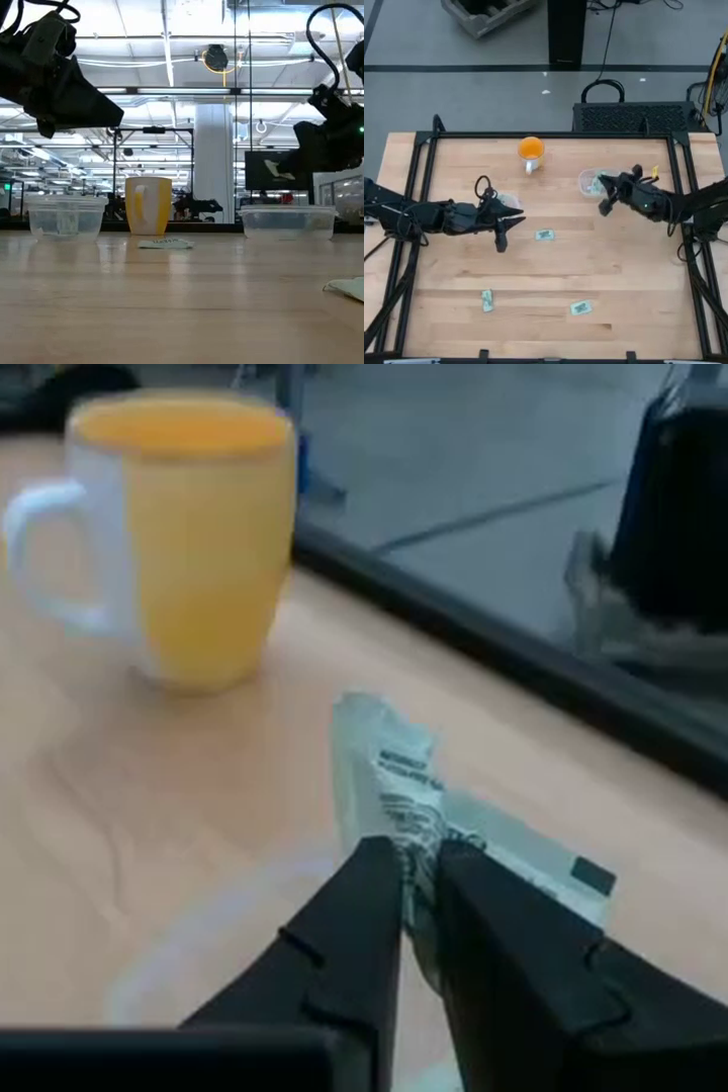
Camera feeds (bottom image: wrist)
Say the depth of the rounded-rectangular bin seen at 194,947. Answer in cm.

22.9 centimeters or so.

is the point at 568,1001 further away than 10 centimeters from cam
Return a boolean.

false

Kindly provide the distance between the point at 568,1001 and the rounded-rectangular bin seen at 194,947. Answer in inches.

Looks like 7.2 inches.

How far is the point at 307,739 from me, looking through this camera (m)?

Looks like 0.318 meters.

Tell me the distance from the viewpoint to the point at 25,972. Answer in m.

It's about 0.215 meters away.

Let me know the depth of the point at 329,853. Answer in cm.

26.6 centimeters from the camera.

